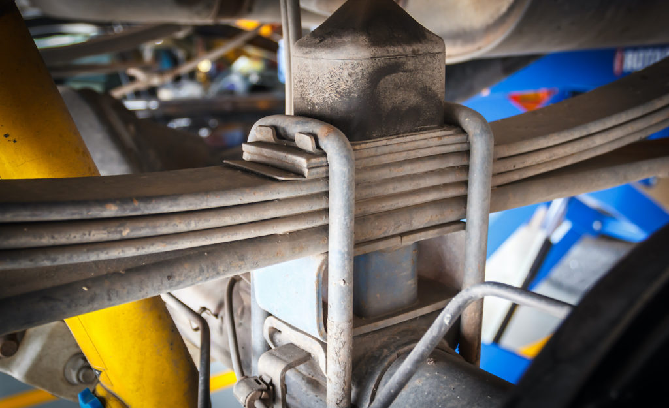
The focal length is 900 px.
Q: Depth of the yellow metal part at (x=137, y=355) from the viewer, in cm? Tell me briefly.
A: Somewhere near 72.5 centimetres.
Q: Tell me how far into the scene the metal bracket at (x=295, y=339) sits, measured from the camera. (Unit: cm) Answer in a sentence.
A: It's about 68.4 centimetres away.
